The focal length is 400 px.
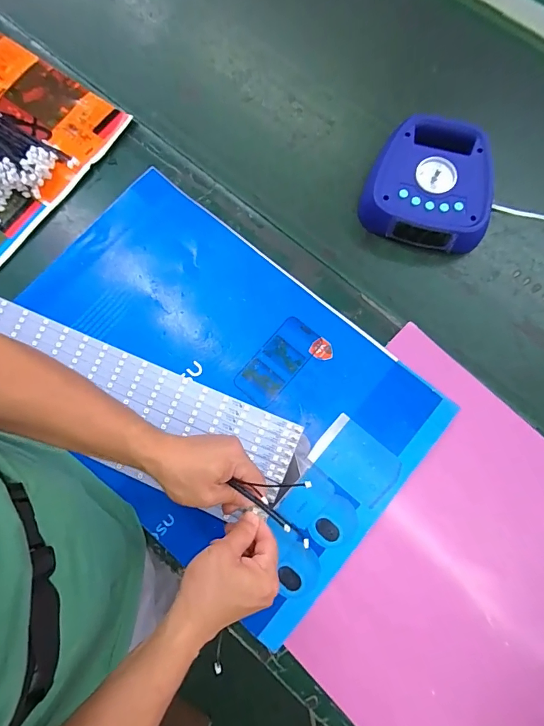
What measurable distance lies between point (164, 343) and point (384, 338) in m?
0.28

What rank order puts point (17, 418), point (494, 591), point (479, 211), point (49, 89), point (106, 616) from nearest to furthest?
1. point (17, 418)
2. point (106, 616)
3. point (494, 591)
4. point (479, 211)
5. point (49, 89)

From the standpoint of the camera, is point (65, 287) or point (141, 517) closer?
point (141, 517)

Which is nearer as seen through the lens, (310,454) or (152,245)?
(310,454)

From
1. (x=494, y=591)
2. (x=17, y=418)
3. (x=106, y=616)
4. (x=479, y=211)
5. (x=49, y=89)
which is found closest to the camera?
(x=17, y=418)

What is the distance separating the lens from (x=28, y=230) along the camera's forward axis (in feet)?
1.76

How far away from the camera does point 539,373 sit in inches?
19.13

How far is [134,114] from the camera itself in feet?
1.86

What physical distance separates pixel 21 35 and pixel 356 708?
0.97 metres

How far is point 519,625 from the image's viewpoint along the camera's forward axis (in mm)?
416

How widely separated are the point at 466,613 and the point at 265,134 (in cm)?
64.6

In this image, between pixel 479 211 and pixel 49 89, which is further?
pixel 49 89

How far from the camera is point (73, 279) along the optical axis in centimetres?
51.7

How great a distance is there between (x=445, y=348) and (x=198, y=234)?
1.149 feet

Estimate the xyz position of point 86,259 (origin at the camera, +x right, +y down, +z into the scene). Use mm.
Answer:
(-245, -137, 526)

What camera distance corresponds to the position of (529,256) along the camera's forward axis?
0.51 meters

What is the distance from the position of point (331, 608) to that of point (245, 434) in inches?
8.71

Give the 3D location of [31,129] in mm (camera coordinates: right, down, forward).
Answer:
(-338, -329, 562)

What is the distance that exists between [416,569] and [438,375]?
8.90 inches

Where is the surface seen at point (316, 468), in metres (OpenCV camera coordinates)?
(0.052, 0.124, 0.467)

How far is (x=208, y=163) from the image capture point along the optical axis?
568mm

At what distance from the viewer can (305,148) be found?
1.843ft

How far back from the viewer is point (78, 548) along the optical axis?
325 mm
